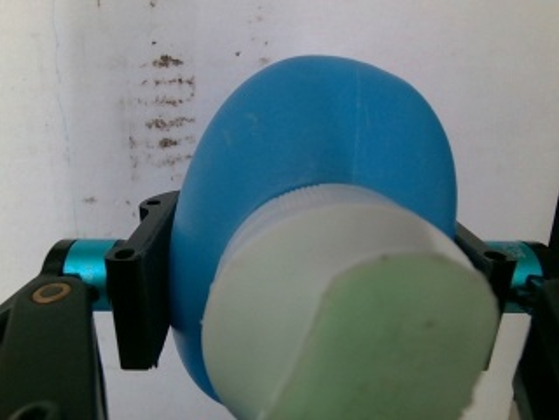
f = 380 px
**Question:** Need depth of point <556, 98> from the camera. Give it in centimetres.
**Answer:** 22.5 centimeters

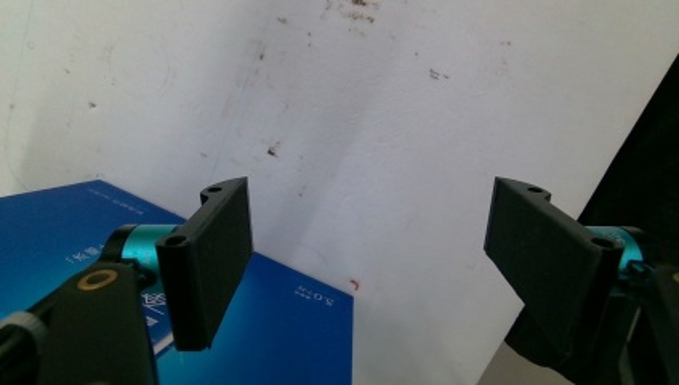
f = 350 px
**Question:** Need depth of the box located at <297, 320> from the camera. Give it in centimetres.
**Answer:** 23.9 centimeters

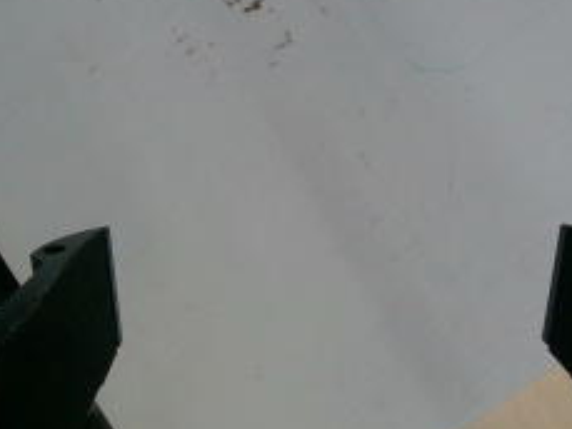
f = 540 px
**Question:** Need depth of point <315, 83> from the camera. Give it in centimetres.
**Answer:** 36.8 centimeters

